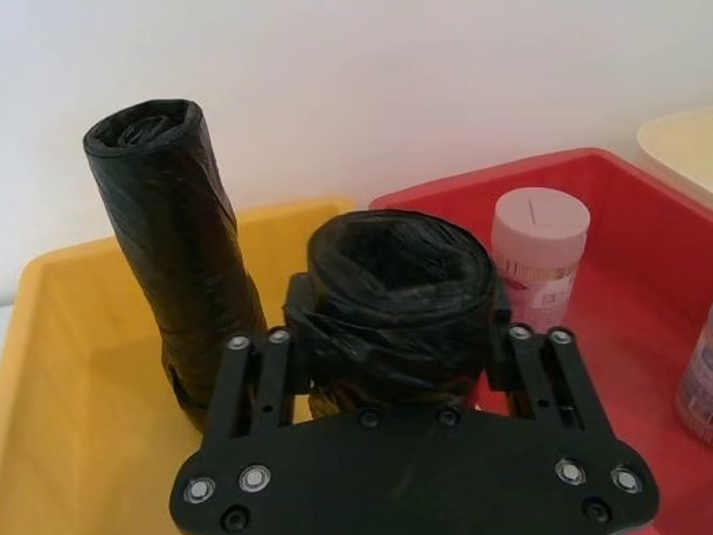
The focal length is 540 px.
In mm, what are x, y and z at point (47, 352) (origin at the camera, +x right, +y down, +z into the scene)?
(-148, 40, 267)

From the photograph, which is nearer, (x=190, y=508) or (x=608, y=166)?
(x=190, y=508)

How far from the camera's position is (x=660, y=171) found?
0.35m

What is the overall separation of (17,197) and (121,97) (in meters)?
0.08

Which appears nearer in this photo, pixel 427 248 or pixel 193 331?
pixel 427 248

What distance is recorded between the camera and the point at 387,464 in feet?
0.35

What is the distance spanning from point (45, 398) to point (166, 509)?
0.242 feet

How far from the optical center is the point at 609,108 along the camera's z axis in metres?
0.43

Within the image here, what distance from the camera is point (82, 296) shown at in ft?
1.00

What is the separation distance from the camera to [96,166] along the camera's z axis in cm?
17.9

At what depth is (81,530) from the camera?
245mm

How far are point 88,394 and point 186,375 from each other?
9.3 cm

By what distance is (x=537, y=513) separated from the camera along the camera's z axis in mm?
95

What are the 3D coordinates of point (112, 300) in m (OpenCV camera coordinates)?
(-0.139, 0.018, 0.314)

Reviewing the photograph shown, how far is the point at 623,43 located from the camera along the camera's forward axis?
1.281 feet

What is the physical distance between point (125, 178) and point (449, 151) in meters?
0.28

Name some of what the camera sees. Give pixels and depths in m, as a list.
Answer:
- slimmer black roll (167, 226): 0.192 m
- garbage bag (400, 267): 0.147 m
- yellow bin (23, 467): 0.213 m

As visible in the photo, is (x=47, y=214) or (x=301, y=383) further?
(x=47, y=214)
